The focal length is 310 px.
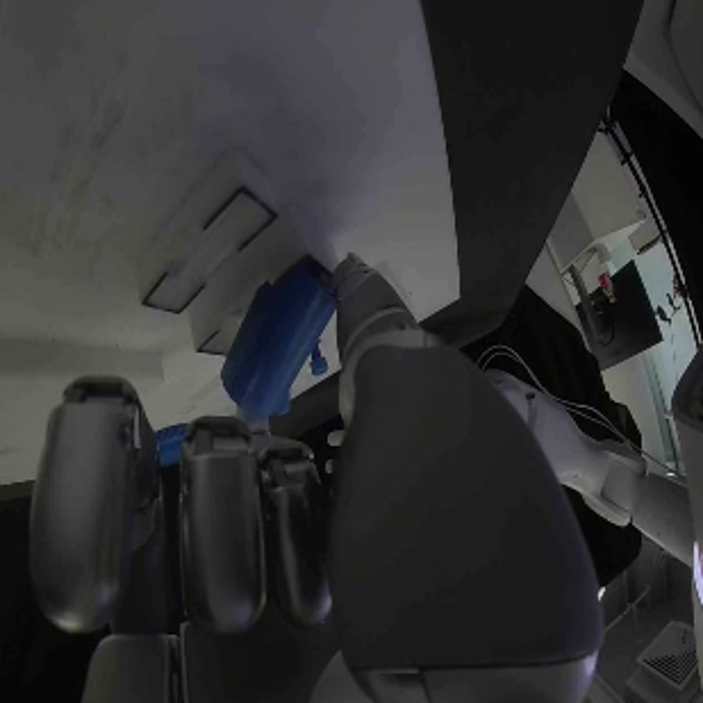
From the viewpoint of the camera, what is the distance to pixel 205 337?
13.1 centimetres

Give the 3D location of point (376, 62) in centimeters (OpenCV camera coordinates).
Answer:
(0.8, -7.0, 7.9)

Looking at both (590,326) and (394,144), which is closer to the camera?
(394,144)

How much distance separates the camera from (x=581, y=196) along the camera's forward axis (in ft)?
3.731

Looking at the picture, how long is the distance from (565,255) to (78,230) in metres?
1.686

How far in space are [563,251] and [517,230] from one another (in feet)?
4.624

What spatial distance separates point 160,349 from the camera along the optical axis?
14.7cm

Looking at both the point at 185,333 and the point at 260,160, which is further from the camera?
the point at 185,333

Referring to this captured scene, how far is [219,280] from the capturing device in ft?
0.366

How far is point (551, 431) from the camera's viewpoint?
43.4 centimetres

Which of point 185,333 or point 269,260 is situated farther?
point 185,333

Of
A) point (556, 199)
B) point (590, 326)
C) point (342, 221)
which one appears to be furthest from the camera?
point (590, 326)

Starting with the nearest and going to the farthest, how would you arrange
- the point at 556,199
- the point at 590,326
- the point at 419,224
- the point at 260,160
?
the point at 260,160 < the point at 419,224 < the point at 556,199 < the point at 590,326

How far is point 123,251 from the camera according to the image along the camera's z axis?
0.085m

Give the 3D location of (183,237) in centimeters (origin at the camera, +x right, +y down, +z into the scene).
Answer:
(-5.4, -3.1, 9.0)

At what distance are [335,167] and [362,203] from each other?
0.027m

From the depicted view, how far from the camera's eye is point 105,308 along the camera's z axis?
9.8cm

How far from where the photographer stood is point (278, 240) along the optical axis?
106 millimetres

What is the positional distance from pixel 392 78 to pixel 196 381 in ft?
0.634

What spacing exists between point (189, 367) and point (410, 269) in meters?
0.157

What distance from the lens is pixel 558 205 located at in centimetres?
22.9

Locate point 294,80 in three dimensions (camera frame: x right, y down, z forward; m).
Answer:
(-0.015, -0.061, 0.073)
